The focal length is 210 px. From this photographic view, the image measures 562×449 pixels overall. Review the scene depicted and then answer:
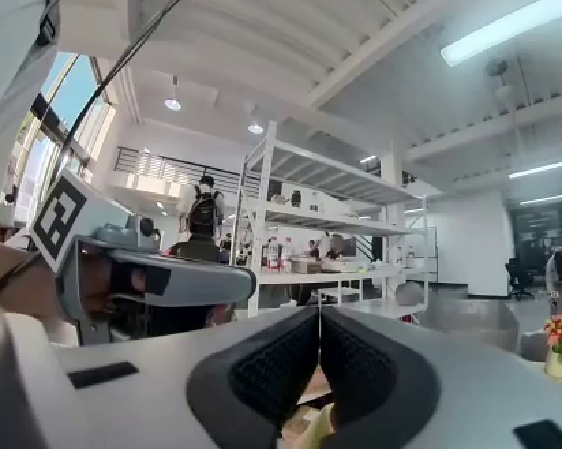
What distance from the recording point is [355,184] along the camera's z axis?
2.002 m

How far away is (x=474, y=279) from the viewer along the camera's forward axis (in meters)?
4.106

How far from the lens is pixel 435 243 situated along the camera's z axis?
517.7 cm

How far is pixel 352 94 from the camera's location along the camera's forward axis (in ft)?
6.767

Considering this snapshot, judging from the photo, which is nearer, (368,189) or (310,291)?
(368,189)

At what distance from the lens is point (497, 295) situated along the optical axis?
349.7 centimetres

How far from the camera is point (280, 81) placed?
1947mm

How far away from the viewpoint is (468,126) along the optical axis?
1.980 m

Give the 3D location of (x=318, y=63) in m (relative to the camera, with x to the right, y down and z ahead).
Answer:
(0.325, -1.642, 1.713)

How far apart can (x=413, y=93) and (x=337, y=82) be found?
101.5cm

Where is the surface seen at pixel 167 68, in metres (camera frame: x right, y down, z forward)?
(-1.178, -1.461, 1.612)

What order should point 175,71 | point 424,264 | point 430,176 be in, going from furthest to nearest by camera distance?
point 430,176
point 424,264
point 175,71

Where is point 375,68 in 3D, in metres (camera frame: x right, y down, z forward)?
(0.915, -1.595, 1.604)

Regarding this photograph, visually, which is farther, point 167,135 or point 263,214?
point 167,135

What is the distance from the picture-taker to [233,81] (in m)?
1.776

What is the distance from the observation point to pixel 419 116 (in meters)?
2.142

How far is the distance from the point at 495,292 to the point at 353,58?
6385 mm

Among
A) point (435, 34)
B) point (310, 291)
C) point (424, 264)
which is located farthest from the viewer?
point (310, 291)

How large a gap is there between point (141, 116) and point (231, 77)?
735.4cm

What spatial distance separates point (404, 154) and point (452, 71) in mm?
1772

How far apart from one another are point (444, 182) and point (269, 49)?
4.348 metres

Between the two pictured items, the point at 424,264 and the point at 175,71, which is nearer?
the point at 175,71

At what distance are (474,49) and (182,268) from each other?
77.87 inches
